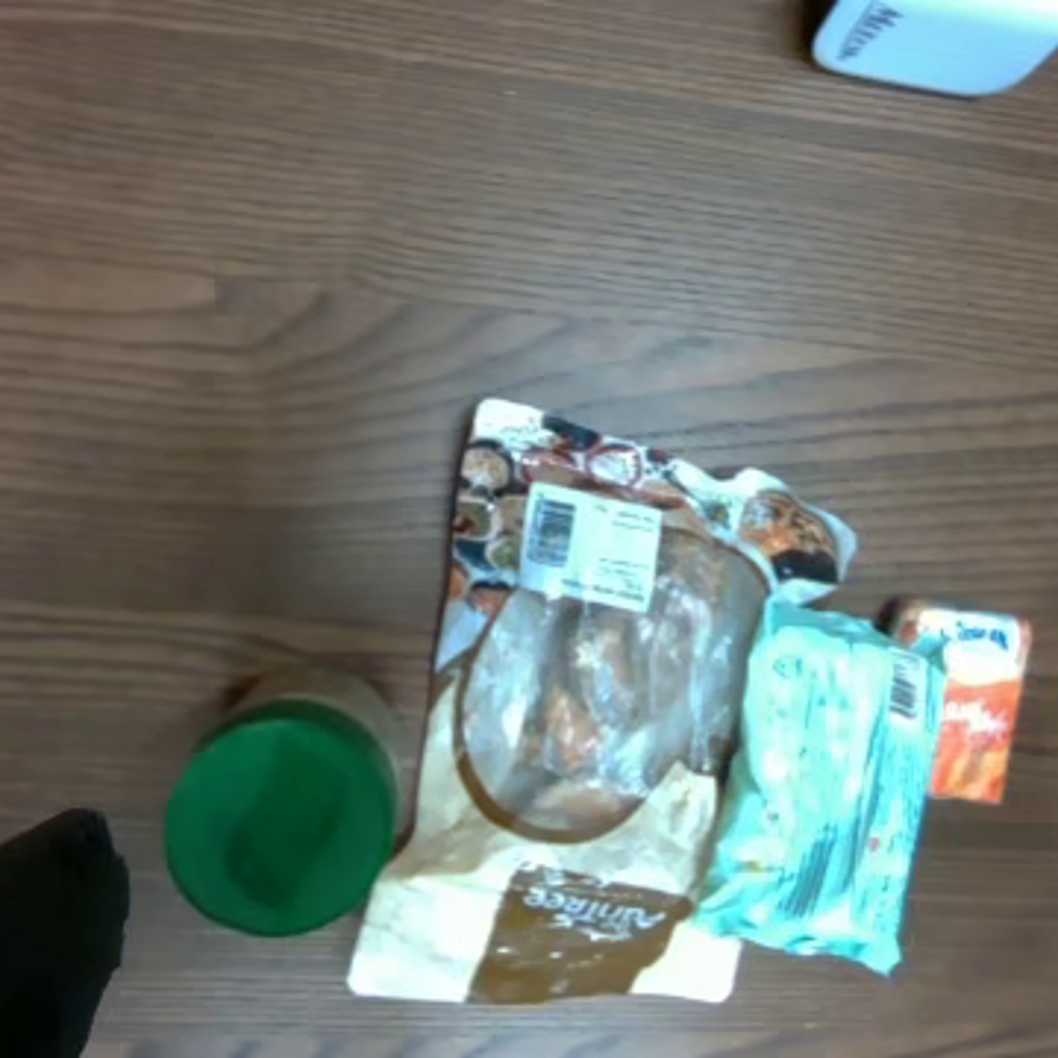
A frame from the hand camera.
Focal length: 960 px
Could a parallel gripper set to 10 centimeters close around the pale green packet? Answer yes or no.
yes
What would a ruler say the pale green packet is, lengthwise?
12.3 centimeters
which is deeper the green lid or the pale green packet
the pale green packet
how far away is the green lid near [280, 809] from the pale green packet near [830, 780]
19.0 centimeters
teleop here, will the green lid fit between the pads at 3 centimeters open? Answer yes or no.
no
